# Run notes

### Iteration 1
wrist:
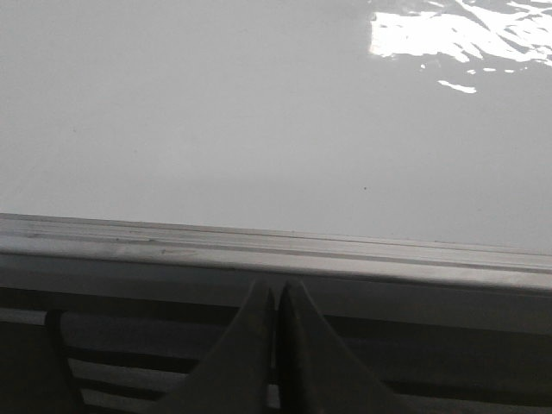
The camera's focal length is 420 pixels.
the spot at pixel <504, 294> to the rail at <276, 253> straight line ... 10cm.
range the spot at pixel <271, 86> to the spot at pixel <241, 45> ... 3cm.
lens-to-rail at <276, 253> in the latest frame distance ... 20cm.

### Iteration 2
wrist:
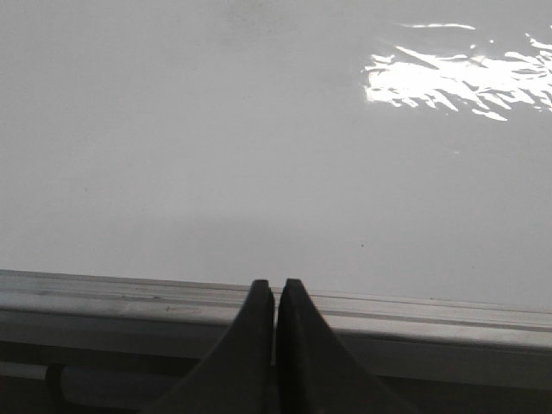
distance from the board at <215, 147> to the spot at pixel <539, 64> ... 18cm.

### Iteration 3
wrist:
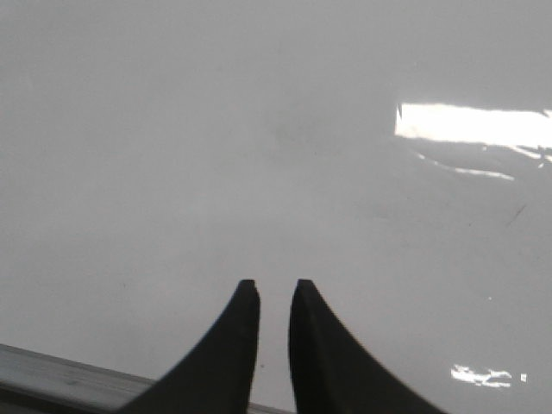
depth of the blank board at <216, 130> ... 26cm.
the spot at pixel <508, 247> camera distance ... 23cm.
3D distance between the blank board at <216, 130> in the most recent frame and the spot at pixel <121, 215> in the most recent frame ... 8cm.
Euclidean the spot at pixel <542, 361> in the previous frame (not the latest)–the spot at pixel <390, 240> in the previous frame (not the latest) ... 8cm.
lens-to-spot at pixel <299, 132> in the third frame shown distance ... 25cm.
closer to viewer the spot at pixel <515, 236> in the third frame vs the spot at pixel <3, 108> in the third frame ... The spot at pixel <515, 236> in the third frame.
